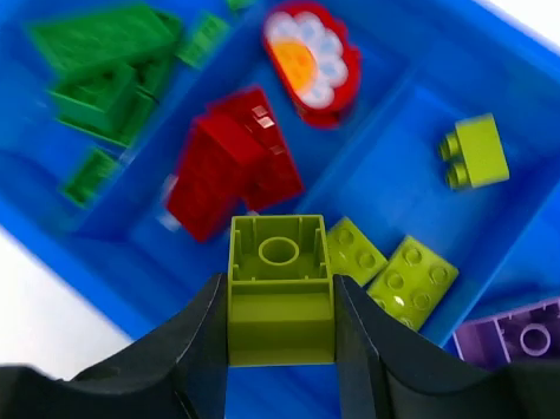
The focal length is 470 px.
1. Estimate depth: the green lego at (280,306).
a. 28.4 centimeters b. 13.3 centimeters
b.
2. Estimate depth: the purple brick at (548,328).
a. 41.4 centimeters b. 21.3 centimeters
b.
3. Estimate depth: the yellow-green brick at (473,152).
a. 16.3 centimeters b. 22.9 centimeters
b.
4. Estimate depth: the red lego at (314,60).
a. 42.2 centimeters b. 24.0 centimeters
b.
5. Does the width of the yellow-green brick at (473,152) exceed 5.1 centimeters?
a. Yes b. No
b.
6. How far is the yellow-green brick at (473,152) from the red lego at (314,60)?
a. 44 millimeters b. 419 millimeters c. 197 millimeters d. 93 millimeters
d.
